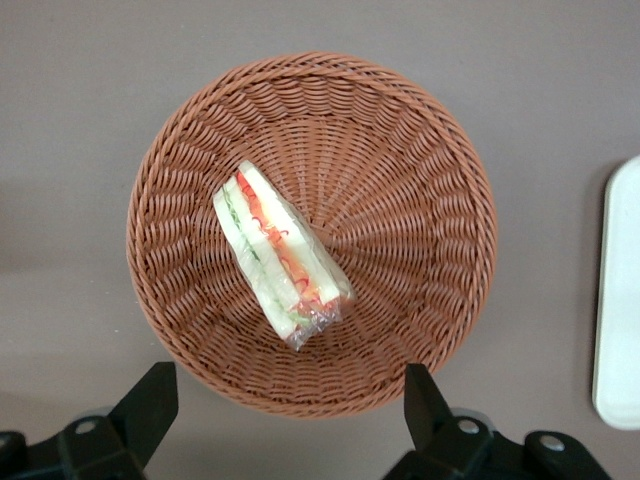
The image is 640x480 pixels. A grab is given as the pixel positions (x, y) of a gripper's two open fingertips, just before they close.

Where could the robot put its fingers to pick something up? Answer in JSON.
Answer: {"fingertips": [[241, 305], [327, 230]]}

